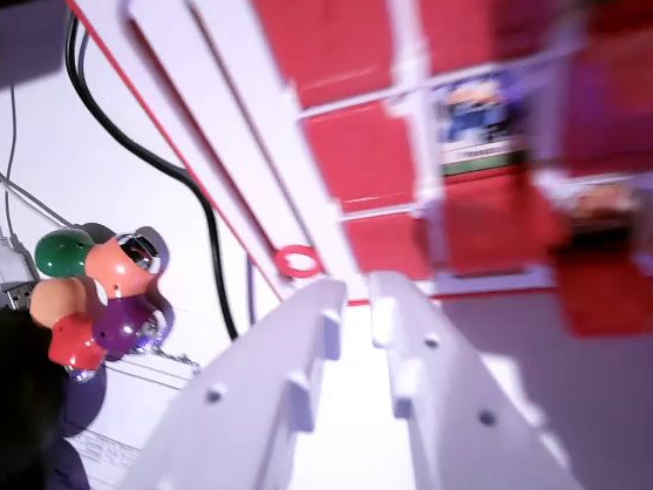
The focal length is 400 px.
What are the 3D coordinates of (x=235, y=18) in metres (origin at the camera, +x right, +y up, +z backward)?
(-0.020, 0.050, -0.089)

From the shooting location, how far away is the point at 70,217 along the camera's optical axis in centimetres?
22.8

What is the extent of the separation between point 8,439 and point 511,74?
0.25 metres

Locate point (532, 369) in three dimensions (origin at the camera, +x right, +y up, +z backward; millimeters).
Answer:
(80, -49, -160)

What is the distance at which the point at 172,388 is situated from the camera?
0.21 m

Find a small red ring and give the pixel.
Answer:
[296,258]

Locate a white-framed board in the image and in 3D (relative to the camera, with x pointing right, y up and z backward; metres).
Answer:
[239, 127], at (-0.024, 0.033, -0.112)

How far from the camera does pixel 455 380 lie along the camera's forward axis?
0.218 ft

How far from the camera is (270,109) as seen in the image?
10.5cm

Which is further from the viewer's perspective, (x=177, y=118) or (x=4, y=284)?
(x=4, y=284)

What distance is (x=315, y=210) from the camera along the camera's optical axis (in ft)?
0.43

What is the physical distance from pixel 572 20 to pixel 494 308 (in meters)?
0.11

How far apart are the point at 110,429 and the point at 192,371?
67 mm

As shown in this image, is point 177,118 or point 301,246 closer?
point 177,118

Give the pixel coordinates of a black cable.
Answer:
(182, 174)

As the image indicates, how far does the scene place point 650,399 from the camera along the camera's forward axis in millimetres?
149

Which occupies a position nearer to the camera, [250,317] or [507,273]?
[507,273]

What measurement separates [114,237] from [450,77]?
0.17 metres

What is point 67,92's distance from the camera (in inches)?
8.71

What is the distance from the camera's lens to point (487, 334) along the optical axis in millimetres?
164
